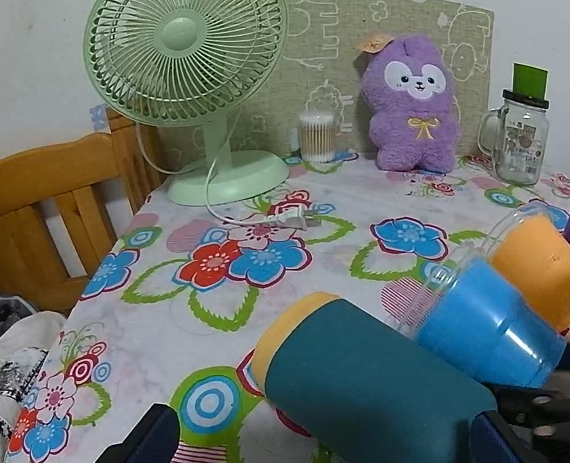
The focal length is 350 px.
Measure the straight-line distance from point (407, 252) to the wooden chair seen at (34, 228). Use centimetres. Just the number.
69.7
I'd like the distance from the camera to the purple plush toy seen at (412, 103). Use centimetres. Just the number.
44.3
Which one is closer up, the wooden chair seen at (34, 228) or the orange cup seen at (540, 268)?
orange cup
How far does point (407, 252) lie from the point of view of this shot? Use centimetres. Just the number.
29.9
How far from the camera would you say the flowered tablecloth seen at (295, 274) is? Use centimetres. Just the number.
28.5
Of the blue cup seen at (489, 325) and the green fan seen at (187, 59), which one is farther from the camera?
green fan
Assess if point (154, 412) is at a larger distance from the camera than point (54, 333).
no
